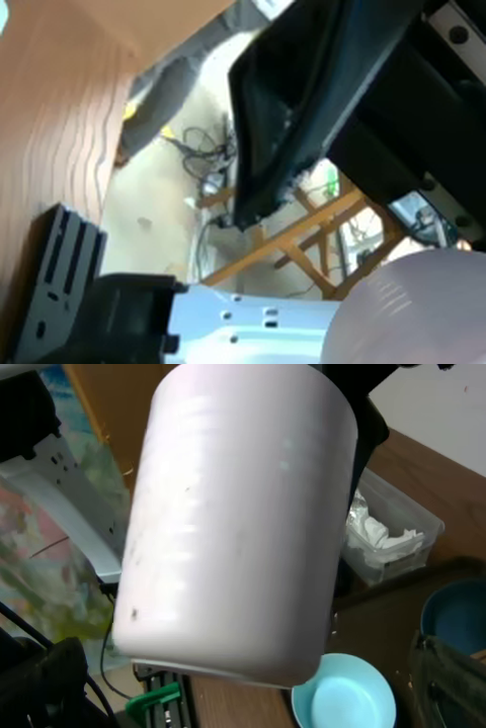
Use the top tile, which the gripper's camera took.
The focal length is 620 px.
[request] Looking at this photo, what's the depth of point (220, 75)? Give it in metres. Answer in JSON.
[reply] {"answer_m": 3.537}
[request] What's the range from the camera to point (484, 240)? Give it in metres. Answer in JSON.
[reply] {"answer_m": 0.210}
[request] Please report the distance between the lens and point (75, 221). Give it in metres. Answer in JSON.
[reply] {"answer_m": 0.625}
